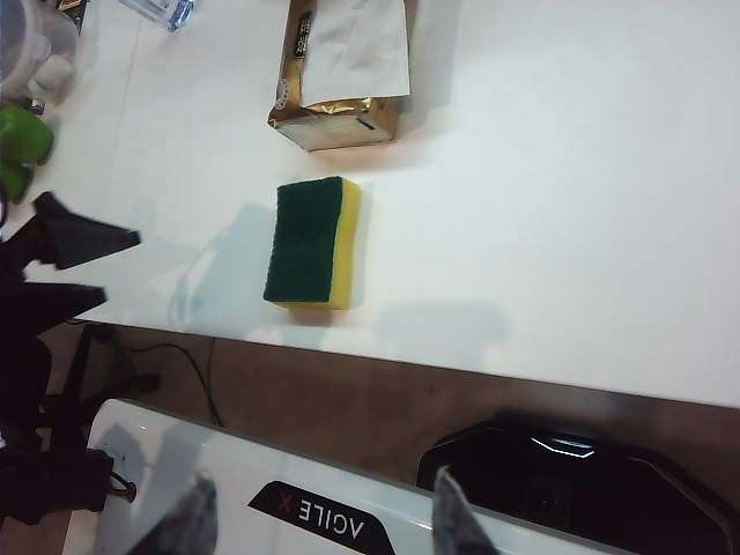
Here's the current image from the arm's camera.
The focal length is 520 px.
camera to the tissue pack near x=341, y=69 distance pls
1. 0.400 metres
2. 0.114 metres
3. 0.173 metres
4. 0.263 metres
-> 1
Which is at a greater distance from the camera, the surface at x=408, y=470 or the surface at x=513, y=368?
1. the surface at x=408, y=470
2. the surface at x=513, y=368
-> 1
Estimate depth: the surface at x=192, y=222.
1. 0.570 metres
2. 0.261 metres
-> 1
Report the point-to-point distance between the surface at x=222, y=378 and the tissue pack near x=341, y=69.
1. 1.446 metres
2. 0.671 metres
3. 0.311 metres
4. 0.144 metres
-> 1
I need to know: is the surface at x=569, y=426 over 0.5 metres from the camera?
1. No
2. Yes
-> 2
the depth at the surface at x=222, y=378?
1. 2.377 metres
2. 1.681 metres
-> 2
